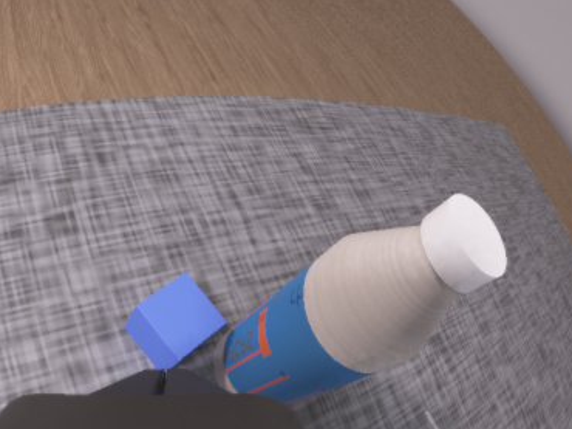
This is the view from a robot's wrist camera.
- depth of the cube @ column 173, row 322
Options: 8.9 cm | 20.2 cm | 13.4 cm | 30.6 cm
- 20.2 cm
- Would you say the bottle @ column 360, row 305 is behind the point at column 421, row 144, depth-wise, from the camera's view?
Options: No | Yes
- No
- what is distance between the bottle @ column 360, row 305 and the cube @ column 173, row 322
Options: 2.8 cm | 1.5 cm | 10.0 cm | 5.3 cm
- 10.0 cm
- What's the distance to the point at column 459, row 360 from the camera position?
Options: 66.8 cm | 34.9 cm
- 34.9 cm
